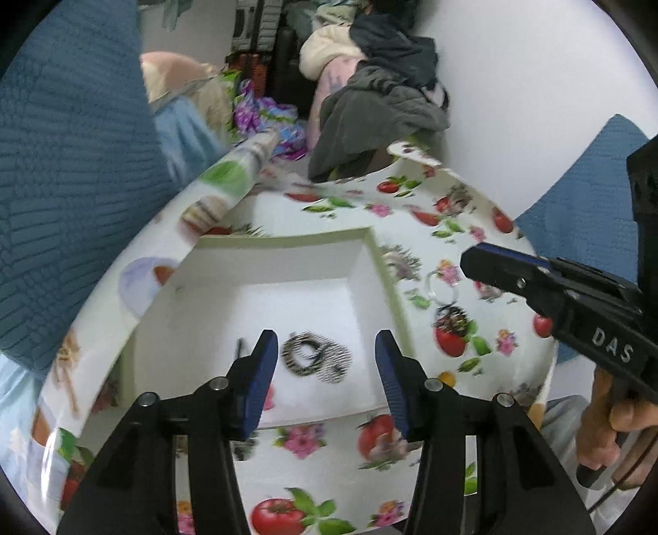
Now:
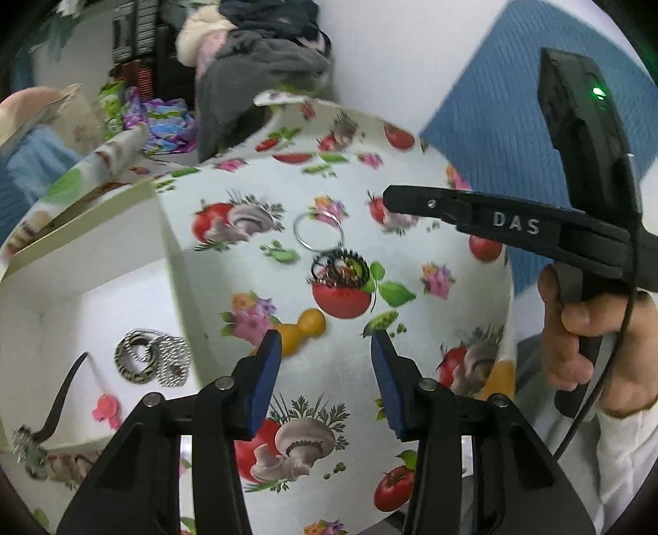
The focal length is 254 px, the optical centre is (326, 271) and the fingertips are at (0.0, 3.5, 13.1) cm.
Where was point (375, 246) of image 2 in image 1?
[474, 308]
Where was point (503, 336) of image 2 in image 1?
[543, 389]
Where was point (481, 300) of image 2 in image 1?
[532, 363]
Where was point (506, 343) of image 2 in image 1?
[543, 394]
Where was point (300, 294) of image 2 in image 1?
[426, 333]
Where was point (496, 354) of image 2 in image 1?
[533, 402]
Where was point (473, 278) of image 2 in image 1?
[530, 346]
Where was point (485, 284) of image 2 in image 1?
[537, 353]
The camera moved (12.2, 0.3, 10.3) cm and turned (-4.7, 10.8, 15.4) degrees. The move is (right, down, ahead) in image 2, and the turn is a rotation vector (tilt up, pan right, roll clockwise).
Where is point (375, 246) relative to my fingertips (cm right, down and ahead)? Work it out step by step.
Same point in image 1: (474, 308)
Lens distortion: too large to triangulate
Estimated depth ≈ 32.7 cm
Right of the camera = (x − centre x) × depth / focal length = (375 − 326) × 32.7 / 254 = 6.3 cm
Down from the camera = (y − centre y) × depth / focal length = (246 − 271) × 32.7 / 254 = -3.2 cm
From the fingertips = (right, down, depth) − fingertips = (6.3, -3.2, 32.7) − (0.0, 3.5, 13.1) = (6.3, -6.7, 19.6) cm
If I closed now, would that point be between the fingertips? no
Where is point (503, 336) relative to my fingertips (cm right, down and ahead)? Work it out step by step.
Same point in image 1: (543, 389)
Lens distortion: too large to triangulate
Estimated depth ≈ 20.5 cm
Right of the camera ≈ 18.1 cm
Down from the camera ≈ 6.6 cm
From the fingertips = (right, down, depth) − fingertips = (18.1, 6.6, 20.5) − (0.0, 3.5, 13.1) = (18.1, 3.1, 7.4) cm
If I closed now, would that point be between the fingertips? no
